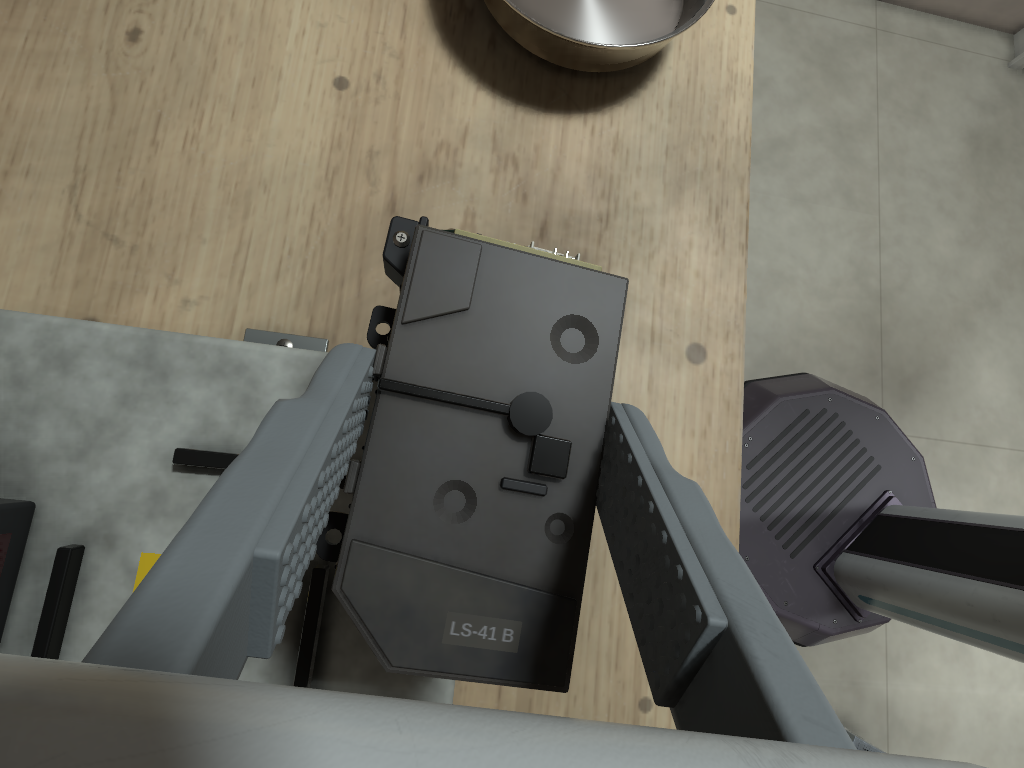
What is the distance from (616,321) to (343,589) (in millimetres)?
95

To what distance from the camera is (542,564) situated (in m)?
0.127

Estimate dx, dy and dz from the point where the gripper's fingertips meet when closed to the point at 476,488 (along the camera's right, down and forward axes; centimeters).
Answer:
(-0.2, 2.2, -2.0)

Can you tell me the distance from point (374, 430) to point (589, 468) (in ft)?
0.180

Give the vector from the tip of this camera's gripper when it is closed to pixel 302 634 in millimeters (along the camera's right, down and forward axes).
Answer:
(-70, 88, 42)

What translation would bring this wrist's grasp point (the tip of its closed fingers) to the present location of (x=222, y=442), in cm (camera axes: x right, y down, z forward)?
(-10.6, 1.9, 5.5)

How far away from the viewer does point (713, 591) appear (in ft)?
0.274

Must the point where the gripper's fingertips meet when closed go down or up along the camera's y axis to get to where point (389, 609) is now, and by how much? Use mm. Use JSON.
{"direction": "down", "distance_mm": 48}

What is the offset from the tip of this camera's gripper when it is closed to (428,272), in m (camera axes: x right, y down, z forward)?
(-0.014, -0.032, -0.016)

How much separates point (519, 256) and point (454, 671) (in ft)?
0.338

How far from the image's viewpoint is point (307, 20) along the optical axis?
287 mm

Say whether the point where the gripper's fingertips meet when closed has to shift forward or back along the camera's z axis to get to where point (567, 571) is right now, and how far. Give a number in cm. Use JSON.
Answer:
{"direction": "back", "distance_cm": 1.8}

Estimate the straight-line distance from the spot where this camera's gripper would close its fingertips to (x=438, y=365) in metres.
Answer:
0.022

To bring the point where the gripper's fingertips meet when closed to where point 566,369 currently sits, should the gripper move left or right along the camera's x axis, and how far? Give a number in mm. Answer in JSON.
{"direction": "right", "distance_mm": 21}

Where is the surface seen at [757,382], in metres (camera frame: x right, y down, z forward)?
(0.514, -0.003, 1.074)

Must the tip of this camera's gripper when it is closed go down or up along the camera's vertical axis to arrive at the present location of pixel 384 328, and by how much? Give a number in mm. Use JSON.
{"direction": "up", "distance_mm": 33}

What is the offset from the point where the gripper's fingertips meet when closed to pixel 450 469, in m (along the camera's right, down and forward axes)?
(-0.008, 0.017, -0.020)

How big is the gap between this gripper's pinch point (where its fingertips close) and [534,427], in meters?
0.024

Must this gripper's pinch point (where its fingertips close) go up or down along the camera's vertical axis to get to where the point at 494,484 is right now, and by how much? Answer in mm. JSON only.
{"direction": "down", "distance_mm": 21}

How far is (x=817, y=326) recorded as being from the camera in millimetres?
1336
